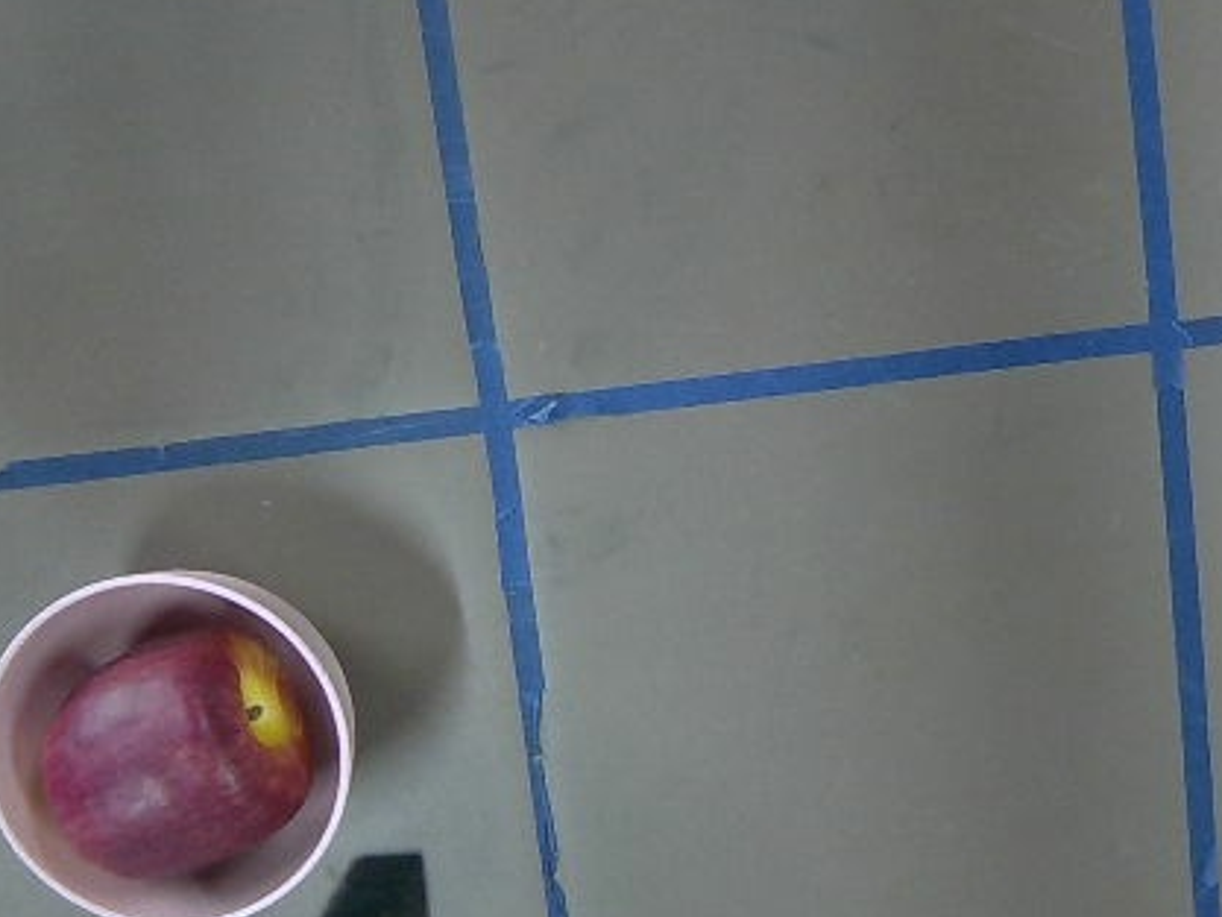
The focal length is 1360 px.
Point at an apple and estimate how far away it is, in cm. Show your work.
Position in the image: (177, 751)
Endpoints: (128, 653), (221, 858)
Size in the image = √((221 − 128)² + (858 − 653)²) = 225 px
Actual size ≈ 7.5 cm
Distance from the camera = focal length × actual size / size in the image = 1360 × 7.5 / 225 = 45.3 cm
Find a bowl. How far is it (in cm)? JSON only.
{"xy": [92, 625], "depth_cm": 46.7}
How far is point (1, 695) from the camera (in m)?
0.45
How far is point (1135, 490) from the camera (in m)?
0.48
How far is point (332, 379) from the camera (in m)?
0.47
